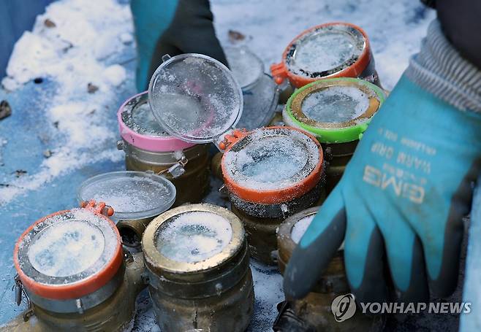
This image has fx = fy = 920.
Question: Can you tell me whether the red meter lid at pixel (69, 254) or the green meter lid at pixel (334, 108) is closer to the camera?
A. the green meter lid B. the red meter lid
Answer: B

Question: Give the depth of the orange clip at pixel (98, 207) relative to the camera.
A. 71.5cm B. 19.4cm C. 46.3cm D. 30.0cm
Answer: A

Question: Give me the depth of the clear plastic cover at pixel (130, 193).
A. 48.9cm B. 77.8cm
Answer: B

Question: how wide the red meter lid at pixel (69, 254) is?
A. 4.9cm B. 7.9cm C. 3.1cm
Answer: B

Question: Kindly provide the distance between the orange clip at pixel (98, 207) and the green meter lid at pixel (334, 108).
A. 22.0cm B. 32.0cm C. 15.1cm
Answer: A

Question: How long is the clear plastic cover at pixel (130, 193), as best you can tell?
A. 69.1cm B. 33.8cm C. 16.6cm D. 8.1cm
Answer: D

